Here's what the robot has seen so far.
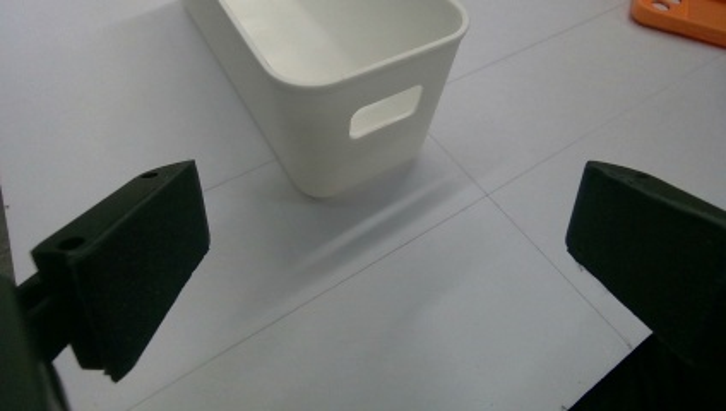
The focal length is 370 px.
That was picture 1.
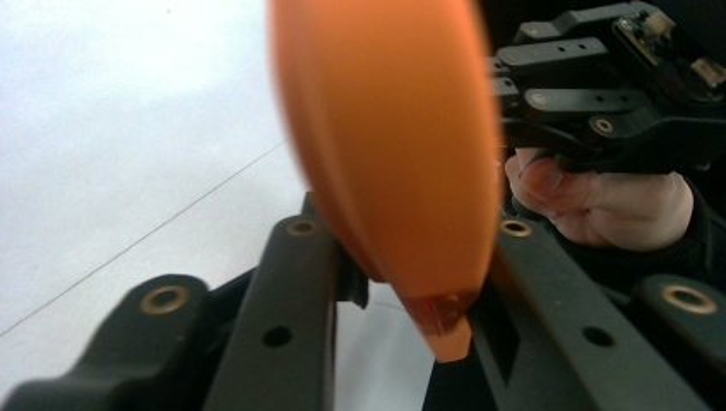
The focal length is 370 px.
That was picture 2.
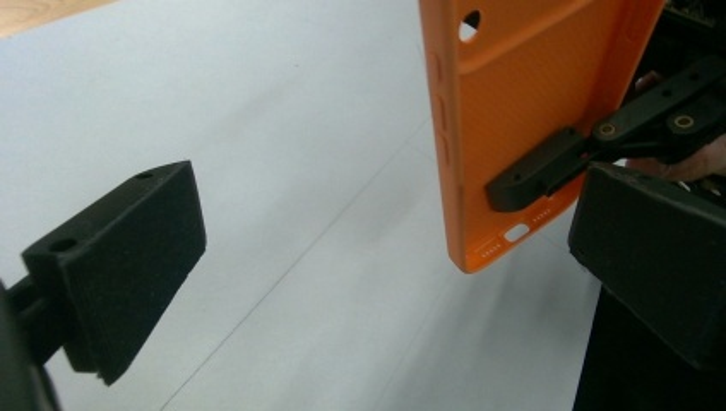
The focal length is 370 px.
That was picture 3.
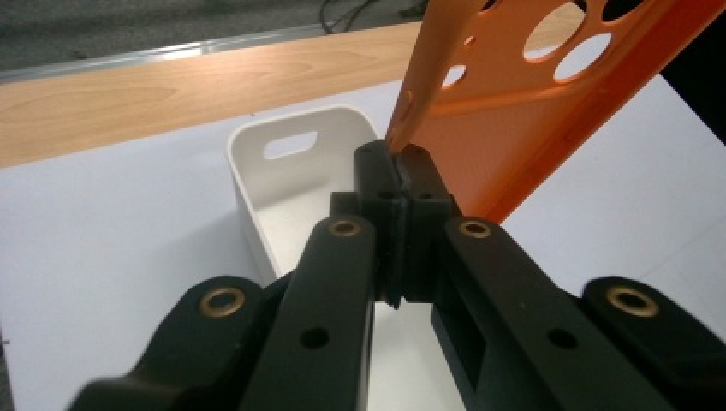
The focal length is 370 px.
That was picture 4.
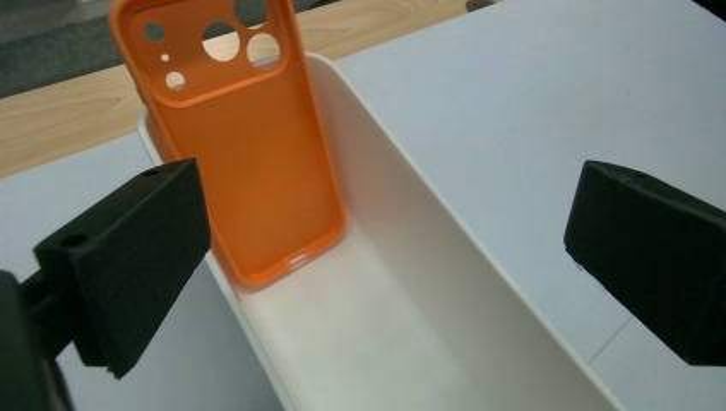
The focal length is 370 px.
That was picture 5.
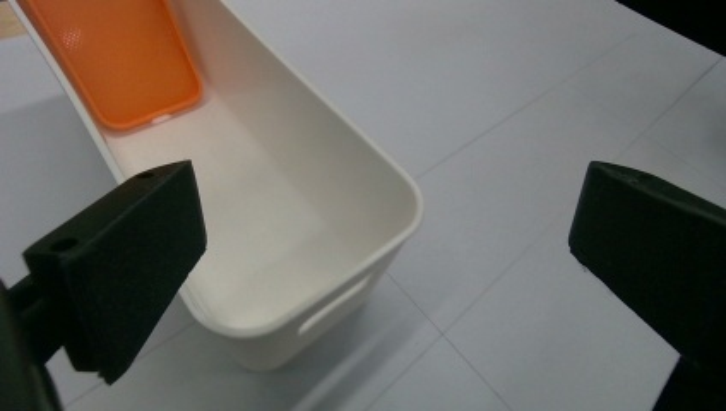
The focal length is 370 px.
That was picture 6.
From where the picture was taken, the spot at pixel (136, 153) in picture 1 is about 23.7 cm away.
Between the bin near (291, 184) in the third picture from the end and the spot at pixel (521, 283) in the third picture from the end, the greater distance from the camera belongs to the bin near (291, 184) in the third picture from the end.
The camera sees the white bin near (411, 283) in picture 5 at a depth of 22.1 cm.
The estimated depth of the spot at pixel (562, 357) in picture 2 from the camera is 5.1 cm.
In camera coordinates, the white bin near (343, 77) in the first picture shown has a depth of 14.3 cm.
